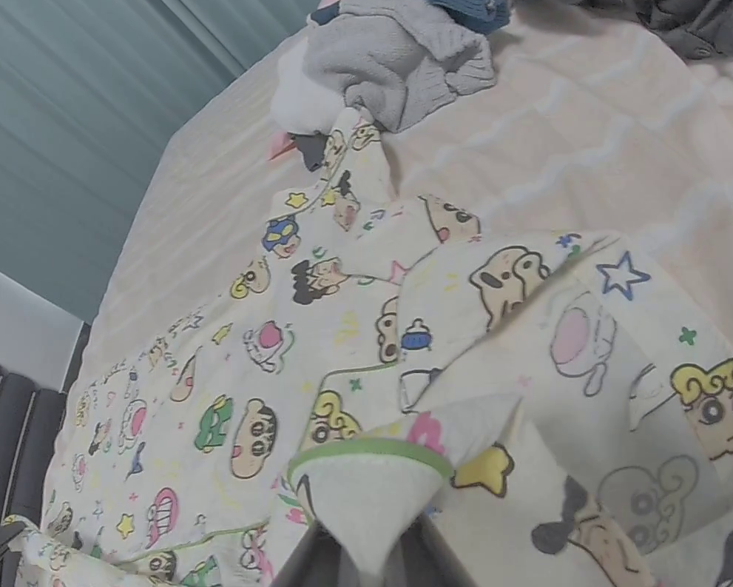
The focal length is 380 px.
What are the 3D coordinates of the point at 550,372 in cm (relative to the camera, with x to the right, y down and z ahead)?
(8.8, 3.8, 17.1)

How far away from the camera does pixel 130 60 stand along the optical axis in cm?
112.2

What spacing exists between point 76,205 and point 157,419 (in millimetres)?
1705

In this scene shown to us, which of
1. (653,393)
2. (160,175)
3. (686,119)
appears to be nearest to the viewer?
(653,393)

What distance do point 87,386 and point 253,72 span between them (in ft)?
3.051

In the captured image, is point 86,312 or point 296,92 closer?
point 296,92

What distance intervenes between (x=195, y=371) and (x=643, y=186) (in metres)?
0.367

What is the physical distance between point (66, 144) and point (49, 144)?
3.14 inches

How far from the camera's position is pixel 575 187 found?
21.3cm

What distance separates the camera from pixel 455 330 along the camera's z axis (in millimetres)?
195

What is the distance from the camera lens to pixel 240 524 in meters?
0.207

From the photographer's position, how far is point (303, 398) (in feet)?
0.758

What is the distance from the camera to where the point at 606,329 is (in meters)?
0.160

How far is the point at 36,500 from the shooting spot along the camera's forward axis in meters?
1.210

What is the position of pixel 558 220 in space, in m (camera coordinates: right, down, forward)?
(0.112, -0.042, 0.208)

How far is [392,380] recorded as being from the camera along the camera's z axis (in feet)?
0.690

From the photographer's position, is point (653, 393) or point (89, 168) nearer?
point (653, 393)

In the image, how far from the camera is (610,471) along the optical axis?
0.435ft

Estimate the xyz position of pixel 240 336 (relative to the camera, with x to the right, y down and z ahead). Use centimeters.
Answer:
(-10.5, 3.6, 30.8)

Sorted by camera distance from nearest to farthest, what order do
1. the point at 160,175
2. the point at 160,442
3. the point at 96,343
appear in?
the point at 160,442 < the point at 96,343 < the point at 160,175

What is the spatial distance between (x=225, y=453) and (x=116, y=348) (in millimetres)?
374

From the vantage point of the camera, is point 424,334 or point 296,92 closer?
point 424,334

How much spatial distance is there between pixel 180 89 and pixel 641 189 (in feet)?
5.066
